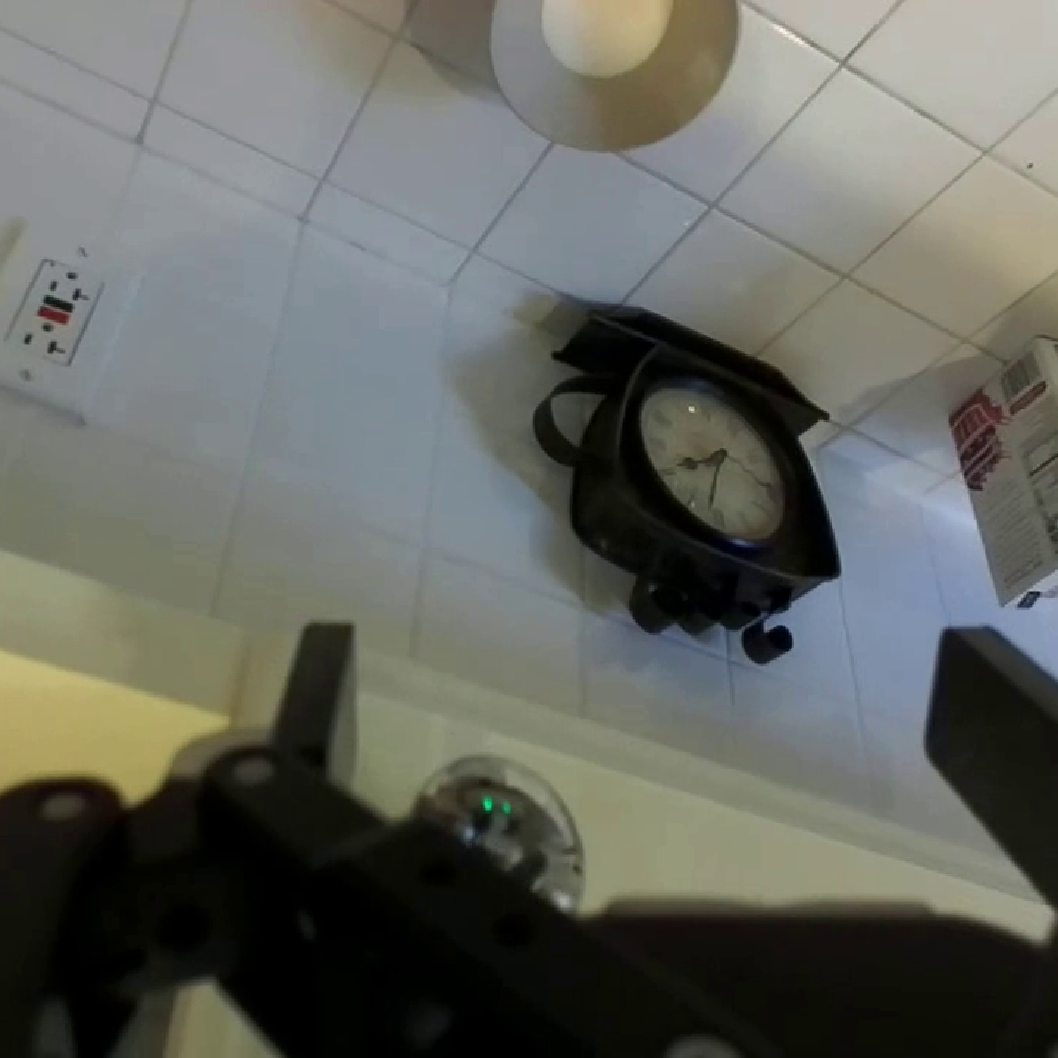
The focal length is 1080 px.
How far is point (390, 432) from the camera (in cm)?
64.8
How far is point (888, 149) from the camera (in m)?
0.637
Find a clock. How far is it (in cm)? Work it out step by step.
Position in the image: (697, 497)
Edge pixels: (534, 421), (836, 552)
Span in the image = sqrt((836 - 534)^2 + (552 - 421)^2) = 329 px
Physical span ≈ 21.7 cm
Distance = focal length * physical span / span in the image = 1080 * 21.7 / 329 = 71.2 cm
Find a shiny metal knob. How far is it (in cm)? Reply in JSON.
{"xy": [481, 813], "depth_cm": 17.2}
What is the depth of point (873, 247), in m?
0.694
